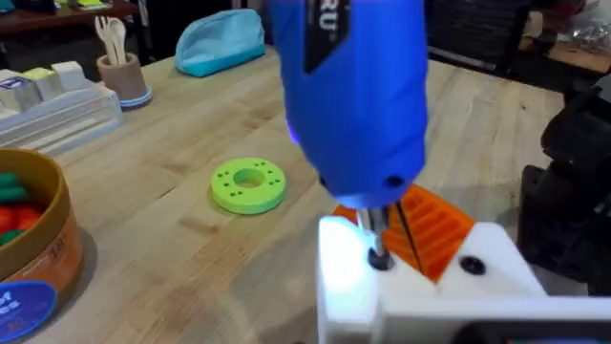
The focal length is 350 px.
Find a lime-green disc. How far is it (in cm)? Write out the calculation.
Position in the image: (246, 180)
Edge pixels: (211, 186), (285, 186)
Size in the image = 285 - 211 = 74 px
Actual size ≈ 8.6 cm
Depth = focal length · actual size / size in the image = 350 · 8.6 / 74 = 40.7 cm
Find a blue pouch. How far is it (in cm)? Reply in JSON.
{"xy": [221, 42], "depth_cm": 69.2}
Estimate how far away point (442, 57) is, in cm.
166.9
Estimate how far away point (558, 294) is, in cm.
34.7
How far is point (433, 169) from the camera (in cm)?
50.1
